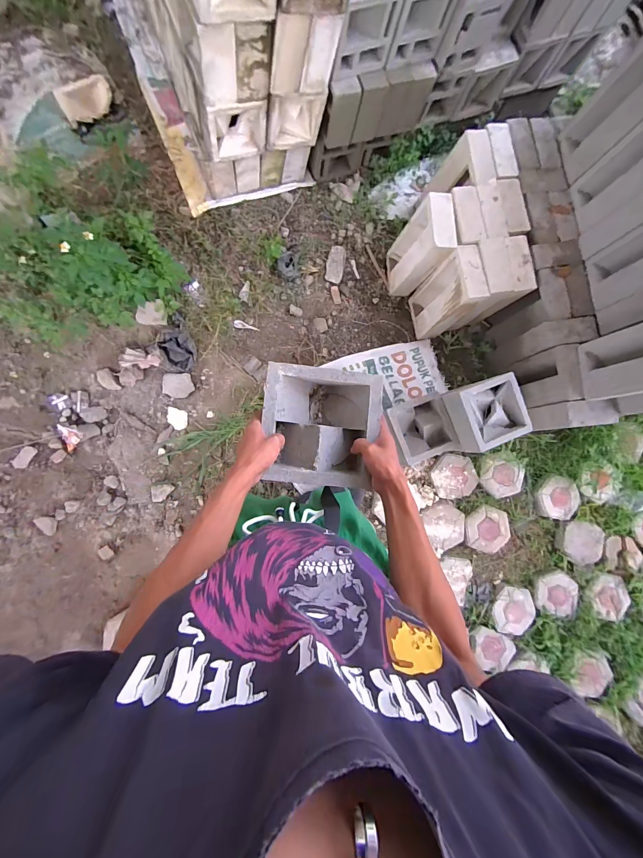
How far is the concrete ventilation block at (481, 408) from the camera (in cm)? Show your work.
Edge pixels: (452, 425), (524, 399)
Actual size ≈ 25.0 cm
Apparent size = √((524 - 452)² + (425 - 399)²) = 77 px
Focal length ≈ 340 px
Depth = focal length · actual size / apparent size = 340 · 25.0 / 77 = 110.4 cm
